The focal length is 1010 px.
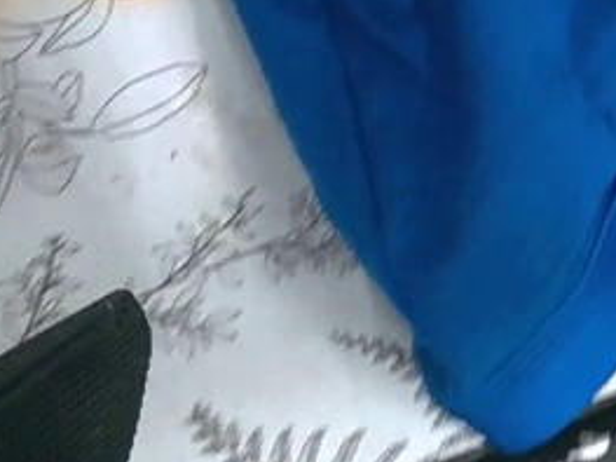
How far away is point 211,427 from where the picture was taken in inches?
7.46

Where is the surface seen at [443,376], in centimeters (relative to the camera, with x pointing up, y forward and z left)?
(-2.6, 17.7, -2.4)

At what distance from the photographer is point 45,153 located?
17.0 cm

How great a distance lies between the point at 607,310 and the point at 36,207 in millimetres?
104

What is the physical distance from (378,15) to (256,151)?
1.31 inches

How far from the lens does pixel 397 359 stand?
19.8 cm

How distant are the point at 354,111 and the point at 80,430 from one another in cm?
6.7

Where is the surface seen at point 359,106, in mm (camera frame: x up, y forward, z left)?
(21, 167, -9)

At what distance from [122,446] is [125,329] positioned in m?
0.016

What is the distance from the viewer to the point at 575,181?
0.565 ft

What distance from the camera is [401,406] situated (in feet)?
0.656

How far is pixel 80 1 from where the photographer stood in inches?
6.51

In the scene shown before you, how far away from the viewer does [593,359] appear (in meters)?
0.190

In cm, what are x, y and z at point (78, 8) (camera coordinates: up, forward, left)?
(3.5, 16.6, 3.6)

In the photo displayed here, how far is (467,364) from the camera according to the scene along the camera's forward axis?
17.4cm

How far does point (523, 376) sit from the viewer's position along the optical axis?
0.598 ft
